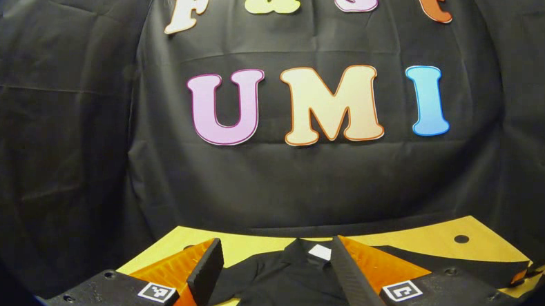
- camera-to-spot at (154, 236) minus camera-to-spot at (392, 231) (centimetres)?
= 21.4
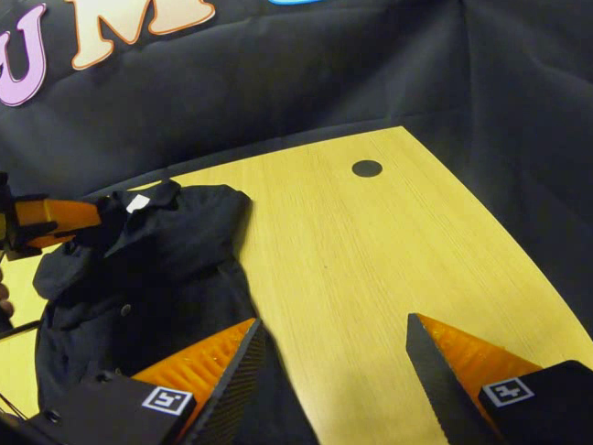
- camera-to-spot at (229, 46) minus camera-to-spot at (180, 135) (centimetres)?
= -13.3
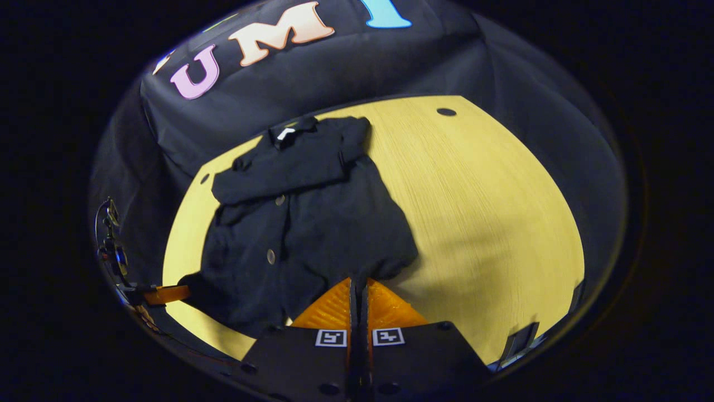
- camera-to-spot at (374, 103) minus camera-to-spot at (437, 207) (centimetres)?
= 23.8
